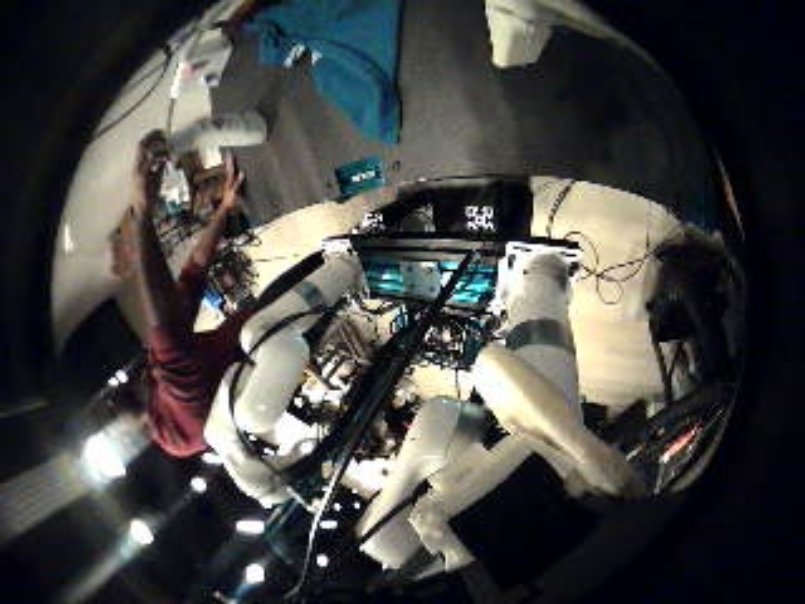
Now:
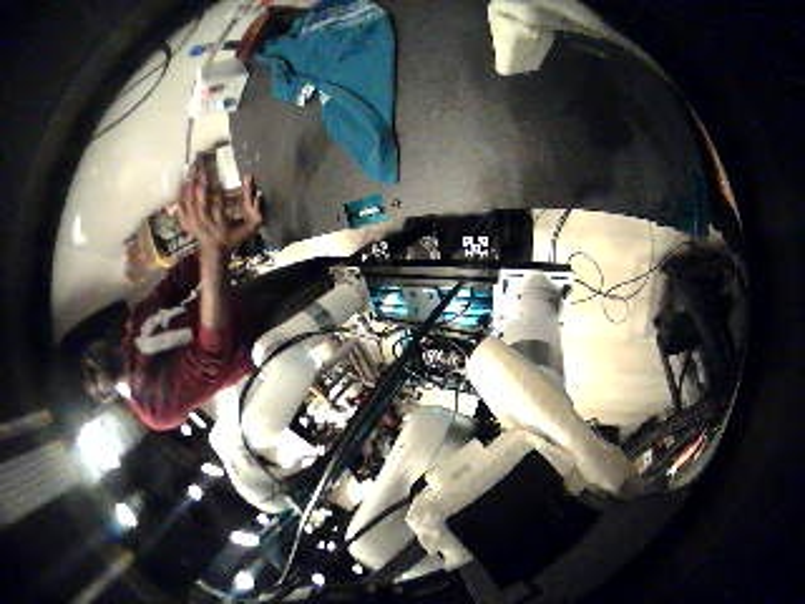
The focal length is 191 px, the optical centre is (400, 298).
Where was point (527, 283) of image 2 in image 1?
[534, 258]
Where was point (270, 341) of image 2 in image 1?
[258, 324]
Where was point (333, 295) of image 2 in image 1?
[323, 272]
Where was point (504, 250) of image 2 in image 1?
[502, 225]
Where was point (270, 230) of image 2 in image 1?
[254, 205]
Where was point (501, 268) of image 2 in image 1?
[507, 241]
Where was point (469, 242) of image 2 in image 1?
[472, 213]
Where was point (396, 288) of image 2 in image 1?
[391, 262]
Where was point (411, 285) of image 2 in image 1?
[408, 259]
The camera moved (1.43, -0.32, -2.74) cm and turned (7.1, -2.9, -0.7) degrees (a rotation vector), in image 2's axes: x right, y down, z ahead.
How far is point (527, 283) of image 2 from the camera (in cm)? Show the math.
In image 1: (534, 258)
Lens distortion: too large to triangulate
Estimated depth ≈ 28.5 cm
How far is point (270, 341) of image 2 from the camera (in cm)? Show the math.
In image 1: (258, 324)
Lens distortion: too large to triangulate
Estimated depth ≈ 33.7 cm
